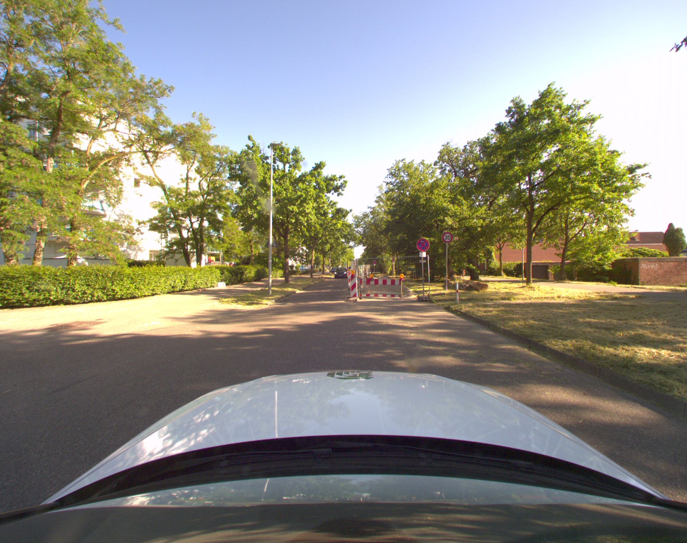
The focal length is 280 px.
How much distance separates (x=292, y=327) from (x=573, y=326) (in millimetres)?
6622

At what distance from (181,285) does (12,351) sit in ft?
36.2

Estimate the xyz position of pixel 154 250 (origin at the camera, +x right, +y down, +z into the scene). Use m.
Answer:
(-24.94, -2.79, 36.97)

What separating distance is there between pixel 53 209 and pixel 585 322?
23.1 m

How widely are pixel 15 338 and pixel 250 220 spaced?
17425 mm

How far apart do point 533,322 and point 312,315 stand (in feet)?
19.9

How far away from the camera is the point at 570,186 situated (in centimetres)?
1301

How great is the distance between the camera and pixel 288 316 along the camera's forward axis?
9.27m

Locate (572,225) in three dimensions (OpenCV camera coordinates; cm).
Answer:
(2020, -399, 2437)

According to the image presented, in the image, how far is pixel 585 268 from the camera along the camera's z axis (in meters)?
24.4

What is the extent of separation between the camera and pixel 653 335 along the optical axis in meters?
5.15

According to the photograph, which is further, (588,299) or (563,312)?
(588,299)

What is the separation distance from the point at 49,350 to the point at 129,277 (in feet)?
26.9

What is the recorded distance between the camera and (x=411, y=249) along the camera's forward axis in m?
24.9

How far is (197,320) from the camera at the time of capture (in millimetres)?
9140

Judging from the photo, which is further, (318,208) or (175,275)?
(318,208)

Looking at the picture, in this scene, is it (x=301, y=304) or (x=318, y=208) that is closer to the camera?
(x=301, y=304)

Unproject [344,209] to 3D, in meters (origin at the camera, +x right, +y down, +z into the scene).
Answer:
(0.06, -7.79, 35.27)

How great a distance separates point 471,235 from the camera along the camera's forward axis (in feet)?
67.5

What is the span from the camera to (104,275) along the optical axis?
479 inches

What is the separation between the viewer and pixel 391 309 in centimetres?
1020

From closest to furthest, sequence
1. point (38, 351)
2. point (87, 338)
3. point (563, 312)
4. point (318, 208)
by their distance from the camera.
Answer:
point (38, 351) → point (87, 338) → point (563, 312) → point (318, 208)

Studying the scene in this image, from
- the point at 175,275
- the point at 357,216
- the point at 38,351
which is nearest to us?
the point at 38,351
